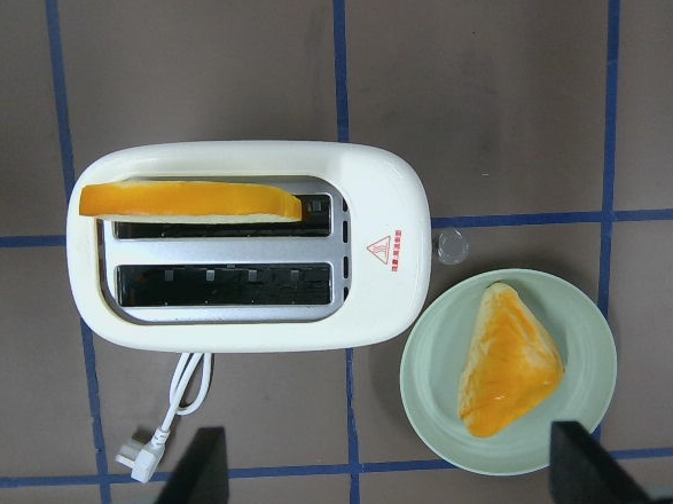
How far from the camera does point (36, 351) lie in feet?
1.654

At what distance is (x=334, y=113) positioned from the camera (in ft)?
1.528

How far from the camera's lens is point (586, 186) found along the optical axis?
478 millimetres

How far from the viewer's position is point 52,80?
1.507 ft

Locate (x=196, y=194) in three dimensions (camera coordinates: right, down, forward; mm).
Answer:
(-63, -26, 240)

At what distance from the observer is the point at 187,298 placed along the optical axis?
34.5 cm

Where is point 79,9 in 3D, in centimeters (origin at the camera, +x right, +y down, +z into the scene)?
(-21.7, -20.5, 44.9)

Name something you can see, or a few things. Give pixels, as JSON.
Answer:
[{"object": "small clear knob", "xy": [448, 246]}]

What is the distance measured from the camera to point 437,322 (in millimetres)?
492

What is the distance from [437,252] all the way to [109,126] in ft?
1.014

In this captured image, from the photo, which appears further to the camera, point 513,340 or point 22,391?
point 22,391

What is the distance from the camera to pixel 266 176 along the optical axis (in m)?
0.318

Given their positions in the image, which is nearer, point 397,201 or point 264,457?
point 397,201

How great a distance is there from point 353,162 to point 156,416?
342 mm

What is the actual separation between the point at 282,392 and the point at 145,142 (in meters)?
0.261

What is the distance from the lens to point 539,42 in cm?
45.6

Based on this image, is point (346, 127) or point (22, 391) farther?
point (22, 391)

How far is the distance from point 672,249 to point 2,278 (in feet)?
2.024
